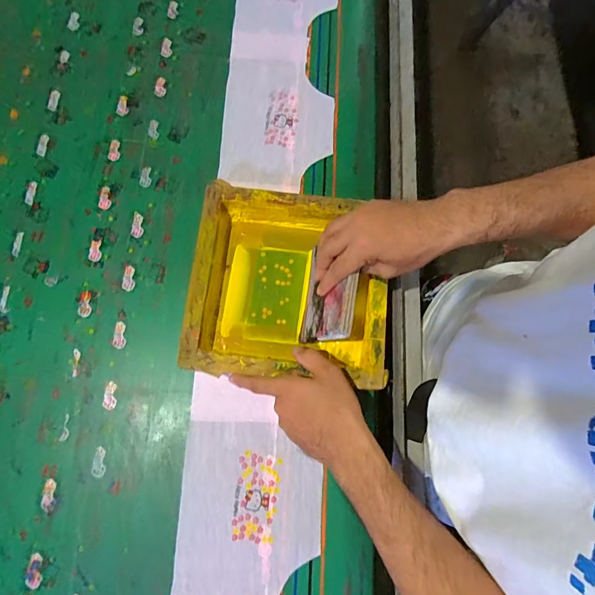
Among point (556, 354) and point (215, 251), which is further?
point (215, 251)

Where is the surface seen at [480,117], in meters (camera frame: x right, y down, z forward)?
(0.825, -0.814, 1.766)

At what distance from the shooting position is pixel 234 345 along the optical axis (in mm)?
513

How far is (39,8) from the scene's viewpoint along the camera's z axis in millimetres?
667

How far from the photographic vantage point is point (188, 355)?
0.469m

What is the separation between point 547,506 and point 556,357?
3.70 inches

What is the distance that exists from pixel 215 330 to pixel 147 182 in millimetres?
246

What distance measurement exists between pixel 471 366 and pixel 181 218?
42.2cm

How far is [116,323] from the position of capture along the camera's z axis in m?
0.521

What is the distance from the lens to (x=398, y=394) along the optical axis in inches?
19.63

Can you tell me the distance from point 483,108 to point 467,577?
1924 millimetres

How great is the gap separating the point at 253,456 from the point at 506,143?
1824mm

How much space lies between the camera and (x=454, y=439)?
354mm

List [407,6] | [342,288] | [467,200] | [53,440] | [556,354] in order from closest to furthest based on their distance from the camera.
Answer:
[556,354] < [467,200] < [342,288] < [53,440] < [407,6]

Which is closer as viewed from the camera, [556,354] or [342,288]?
[556,354]

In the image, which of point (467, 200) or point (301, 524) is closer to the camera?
point (467, 200)

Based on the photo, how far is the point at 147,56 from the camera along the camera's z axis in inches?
25.11

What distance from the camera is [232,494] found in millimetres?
474

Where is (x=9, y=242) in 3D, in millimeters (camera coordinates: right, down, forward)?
(-403, -77, 547)

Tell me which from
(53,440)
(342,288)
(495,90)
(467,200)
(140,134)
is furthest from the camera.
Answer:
(495,90)

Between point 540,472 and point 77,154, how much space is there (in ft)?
2.235

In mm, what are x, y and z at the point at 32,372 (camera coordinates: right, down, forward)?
(-341, 96, 504)

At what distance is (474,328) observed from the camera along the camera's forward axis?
0.376 meters
